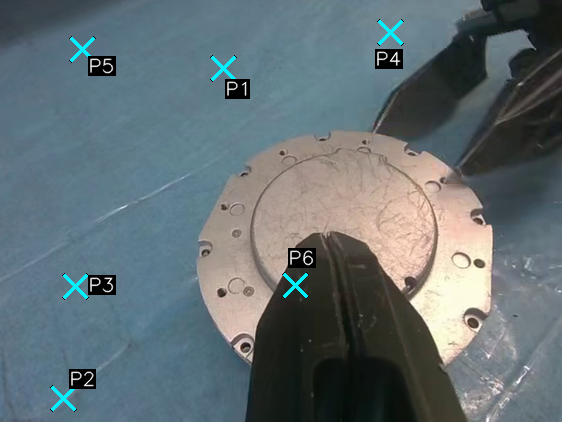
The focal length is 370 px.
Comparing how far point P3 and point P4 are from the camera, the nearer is point P3.
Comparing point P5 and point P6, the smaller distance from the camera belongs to point P6.
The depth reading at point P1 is 25 centimetres.
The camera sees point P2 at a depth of 13 centimetres.
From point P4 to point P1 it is 12 centimetres.
